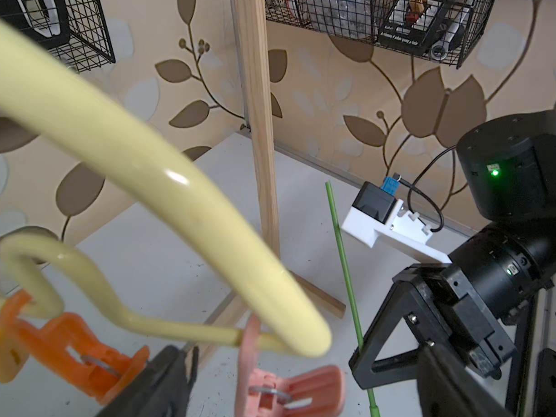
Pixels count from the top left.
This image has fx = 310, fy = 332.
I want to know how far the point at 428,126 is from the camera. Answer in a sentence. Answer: The camera depth at the point at 428,126 is 57.3 cm.
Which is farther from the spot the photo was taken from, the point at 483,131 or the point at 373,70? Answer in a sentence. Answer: Of the pair the point at 483,131 and the point at 373,70, the one farther out is the point at 373,70.
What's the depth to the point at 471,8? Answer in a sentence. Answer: Seen from the camera, the point at 471,8 lies at a depth of 28.2 cm.
